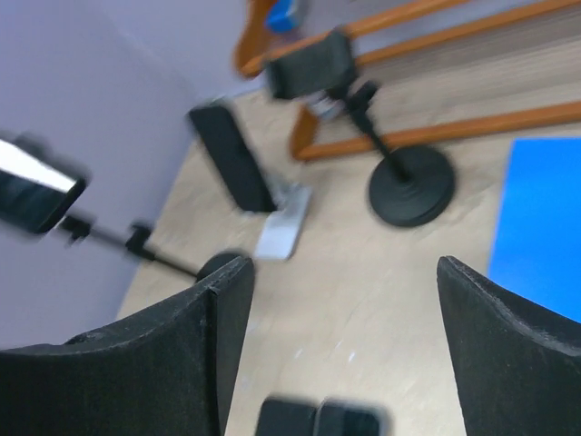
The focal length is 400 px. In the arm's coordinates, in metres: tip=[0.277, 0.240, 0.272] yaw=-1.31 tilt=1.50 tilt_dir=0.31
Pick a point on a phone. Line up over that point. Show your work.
Phone: at (14, 191)
Going straight down, the gripper lands at: (502, 386)
Gap right in the picture ≈ -0.323 m
Gap up in the picture ≈ 0.145 m
Picture right, in the arm's axes = (cos(yaw), sin(yaw)) = (cos(-1.31), sin(-1.31)) = (0.258, -0.966)
Picture up, in the arm's axes = (-sin(yaw), cos(yaw)) = (0.966, 0.258)
Move = gap right * picture right + gap up * picture up = -0.323 * (0.258, -0.966) + 0.145 * (0.966, 0.258) = (0.057, 0.349) m
Target = tip + move = (0.277, 0.240) + (0.057, 0.349) = (0.334, 0.589) m
Length of the move = sqrt(0.057^2 + 0.349^2) = 0.354 m
Lined up already (within 0.02 m)? 0.354 >= 0.02, so no
